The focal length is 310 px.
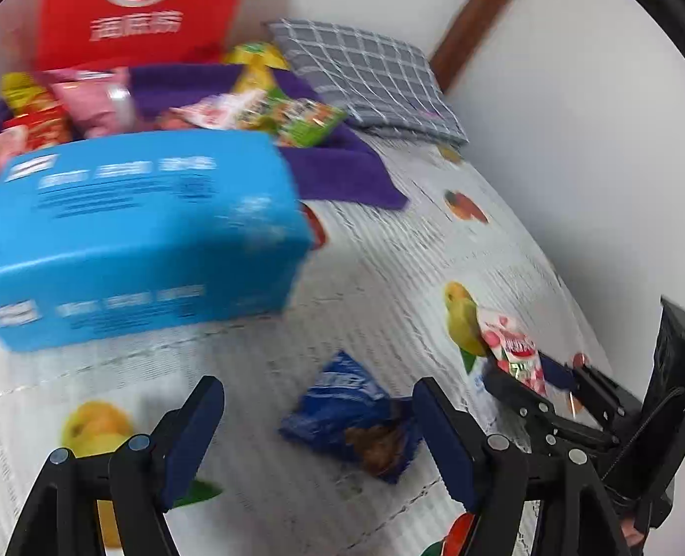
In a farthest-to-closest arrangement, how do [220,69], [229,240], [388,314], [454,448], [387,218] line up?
1. [220,69]
2. [387,218]
3. [388,314]
4. [229,240]
5. [454,448]

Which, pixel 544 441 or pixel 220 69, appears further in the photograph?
pixel 220 69

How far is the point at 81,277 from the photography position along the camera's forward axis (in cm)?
7.8

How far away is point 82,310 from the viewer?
0.09 meters

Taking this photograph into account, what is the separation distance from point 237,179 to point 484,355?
0.20m

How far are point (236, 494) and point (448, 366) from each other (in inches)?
5.65

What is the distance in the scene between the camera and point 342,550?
0.306 ft

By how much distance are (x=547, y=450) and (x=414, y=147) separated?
39.0cm

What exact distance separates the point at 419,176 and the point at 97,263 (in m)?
0.33

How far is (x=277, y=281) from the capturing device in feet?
0.44

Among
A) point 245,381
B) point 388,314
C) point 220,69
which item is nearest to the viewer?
point 245,381

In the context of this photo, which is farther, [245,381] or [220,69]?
[220,69]

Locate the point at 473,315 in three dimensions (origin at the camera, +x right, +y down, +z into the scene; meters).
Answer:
(0.103, 0.028, 0.222)

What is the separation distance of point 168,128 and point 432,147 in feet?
1.22

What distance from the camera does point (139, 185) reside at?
0.10 meters

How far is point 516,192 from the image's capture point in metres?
0.53

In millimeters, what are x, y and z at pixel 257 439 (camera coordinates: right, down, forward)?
(-36, 69, 114)

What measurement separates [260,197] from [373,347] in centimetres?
10.1

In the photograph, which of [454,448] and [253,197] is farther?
[253,197]

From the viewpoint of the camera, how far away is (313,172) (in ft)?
0.68

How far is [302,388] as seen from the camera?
5.41 inches

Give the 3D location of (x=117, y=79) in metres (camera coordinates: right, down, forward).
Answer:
(-0.148, -0.143, 0.131)

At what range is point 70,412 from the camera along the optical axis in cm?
8.1
